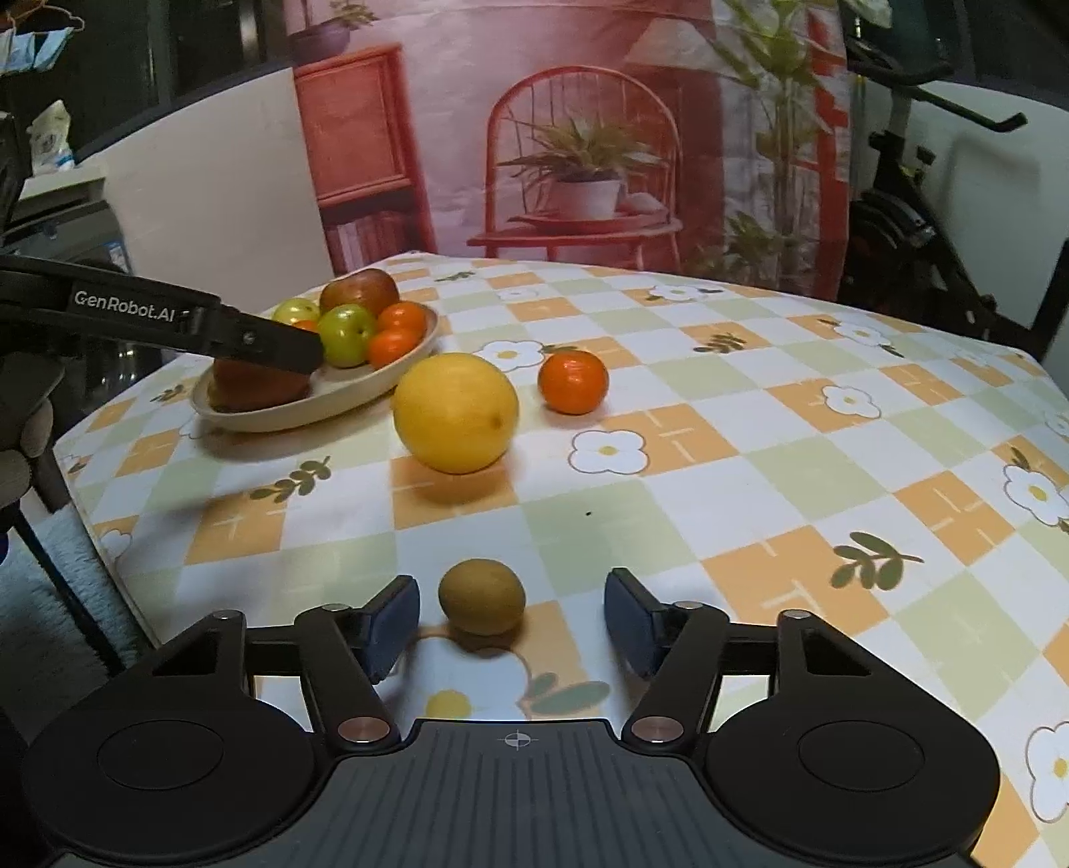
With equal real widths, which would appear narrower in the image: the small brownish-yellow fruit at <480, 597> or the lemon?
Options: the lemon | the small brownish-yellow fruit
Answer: the lemon
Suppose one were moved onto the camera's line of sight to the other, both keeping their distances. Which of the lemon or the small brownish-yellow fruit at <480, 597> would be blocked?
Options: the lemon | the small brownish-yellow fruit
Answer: the lemon
